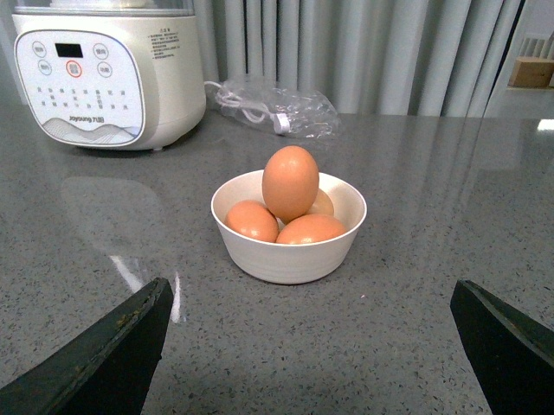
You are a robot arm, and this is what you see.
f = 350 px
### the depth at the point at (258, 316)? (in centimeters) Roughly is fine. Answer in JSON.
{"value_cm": 23}

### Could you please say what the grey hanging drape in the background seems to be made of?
It seems to be made of fabric.

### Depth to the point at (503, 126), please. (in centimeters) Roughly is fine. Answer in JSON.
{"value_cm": 61}

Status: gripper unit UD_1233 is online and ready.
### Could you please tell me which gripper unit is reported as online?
UD_1233

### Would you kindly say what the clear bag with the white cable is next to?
It is next to the cream electric cooker.

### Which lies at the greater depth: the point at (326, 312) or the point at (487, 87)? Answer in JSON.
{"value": "point at (487, 87)"}

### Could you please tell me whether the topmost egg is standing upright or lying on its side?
Standing upright

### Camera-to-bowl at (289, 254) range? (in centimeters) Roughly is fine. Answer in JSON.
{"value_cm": 23}

